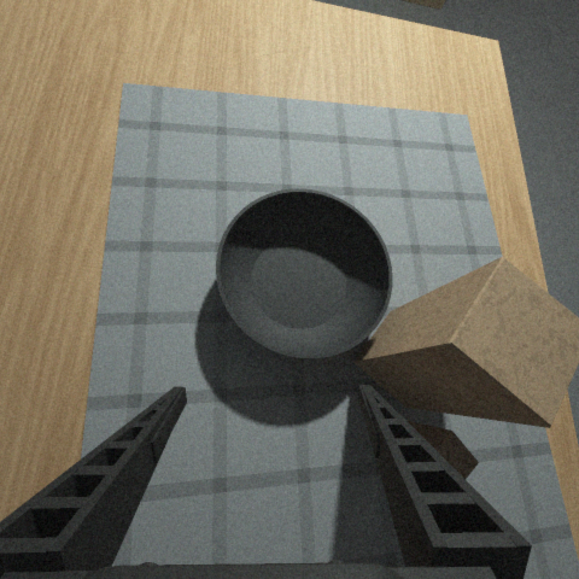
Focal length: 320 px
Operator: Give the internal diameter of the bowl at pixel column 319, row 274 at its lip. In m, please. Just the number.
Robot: 0.110
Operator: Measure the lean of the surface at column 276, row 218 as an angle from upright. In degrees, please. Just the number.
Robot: 44
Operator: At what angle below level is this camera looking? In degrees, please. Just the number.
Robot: 72
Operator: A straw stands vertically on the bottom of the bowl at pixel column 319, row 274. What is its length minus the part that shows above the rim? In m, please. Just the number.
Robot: 0.030
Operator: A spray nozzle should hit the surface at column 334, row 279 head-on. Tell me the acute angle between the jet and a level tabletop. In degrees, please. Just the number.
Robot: 90
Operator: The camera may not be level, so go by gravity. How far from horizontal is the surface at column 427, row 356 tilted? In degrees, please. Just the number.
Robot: 90
